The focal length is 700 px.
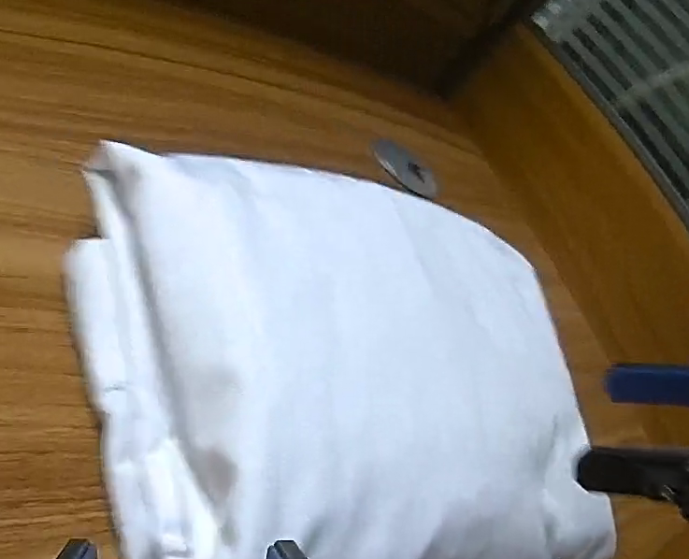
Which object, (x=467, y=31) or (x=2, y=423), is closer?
(x=2, y=423)

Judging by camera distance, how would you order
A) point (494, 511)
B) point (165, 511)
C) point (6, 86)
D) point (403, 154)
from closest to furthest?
1. point (165, 511)
2. point (494, 511)
3. point (6, 86)
4. point (403, 154)

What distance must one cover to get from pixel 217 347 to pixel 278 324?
20 mm

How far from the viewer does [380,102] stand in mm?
561

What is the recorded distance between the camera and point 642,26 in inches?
21.32

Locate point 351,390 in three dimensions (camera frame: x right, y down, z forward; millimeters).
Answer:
(3, 33, 212)

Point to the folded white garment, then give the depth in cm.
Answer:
(332, 371), 21.1 cm

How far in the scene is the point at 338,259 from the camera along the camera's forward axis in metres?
0.243

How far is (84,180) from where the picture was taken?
28.8cm

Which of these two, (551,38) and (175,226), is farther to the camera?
(551,38)

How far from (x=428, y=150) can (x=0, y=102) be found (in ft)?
1.144

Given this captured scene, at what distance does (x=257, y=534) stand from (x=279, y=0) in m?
0.439

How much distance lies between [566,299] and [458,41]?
0.251 metres

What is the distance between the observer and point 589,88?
579mm

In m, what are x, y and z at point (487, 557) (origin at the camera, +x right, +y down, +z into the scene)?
(0.053, 0.094, 0.230)

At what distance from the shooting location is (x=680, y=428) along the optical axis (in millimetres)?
513

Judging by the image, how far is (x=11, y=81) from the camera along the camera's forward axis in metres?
0.301

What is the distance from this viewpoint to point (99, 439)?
8.33 inches
